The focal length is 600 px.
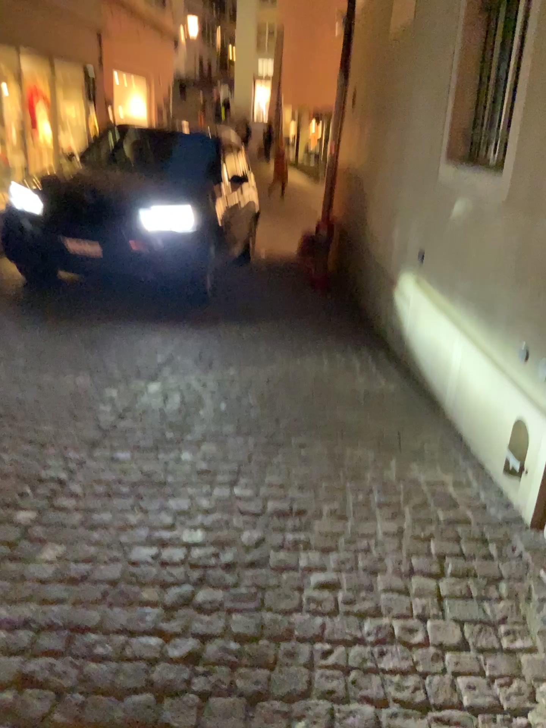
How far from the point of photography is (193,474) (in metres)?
2.68

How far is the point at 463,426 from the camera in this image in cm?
305

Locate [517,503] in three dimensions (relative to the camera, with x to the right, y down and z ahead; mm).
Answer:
(967, 580, 2363)

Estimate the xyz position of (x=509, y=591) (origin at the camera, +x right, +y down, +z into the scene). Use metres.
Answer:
(0.75, 0.75, 1.90)

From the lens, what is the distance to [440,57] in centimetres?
393

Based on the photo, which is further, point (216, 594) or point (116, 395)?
point (116, 395)

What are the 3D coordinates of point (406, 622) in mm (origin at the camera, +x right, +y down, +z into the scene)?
(399, 789, 1775)

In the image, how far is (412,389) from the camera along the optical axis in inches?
149

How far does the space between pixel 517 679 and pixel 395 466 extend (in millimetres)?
1221

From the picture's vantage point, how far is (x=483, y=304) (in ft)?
9.32

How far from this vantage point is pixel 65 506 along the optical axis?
7.95ft

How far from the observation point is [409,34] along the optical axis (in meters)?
4.54

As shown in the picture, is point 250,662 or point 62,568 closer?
point 250,662

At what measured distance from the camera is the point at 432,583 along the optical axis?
1944 millimetres

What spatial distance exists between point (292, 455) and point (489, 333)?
42.2 inches

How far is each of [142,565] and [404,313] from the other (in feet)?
9.33

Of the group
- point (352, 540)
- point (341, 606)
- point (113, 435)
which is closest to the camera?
point (341, 606)

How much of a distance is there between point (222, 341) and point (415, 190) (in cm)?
185

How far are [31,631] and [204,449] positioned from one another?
4.19ft

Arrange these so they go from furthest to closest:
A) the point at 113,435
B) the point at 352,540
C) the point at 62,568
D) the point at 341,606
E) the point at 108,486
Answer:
the point at 113,435 → the point at 108,486 → the point at 352,540 → the point at 62,568 → the point at 341,606

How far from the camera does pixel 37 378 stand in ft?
12.3

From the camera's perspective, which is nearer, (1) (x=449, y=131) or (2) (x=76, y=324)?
(1) (x=449, y=131)

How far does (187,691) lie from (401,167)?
4.11 metres
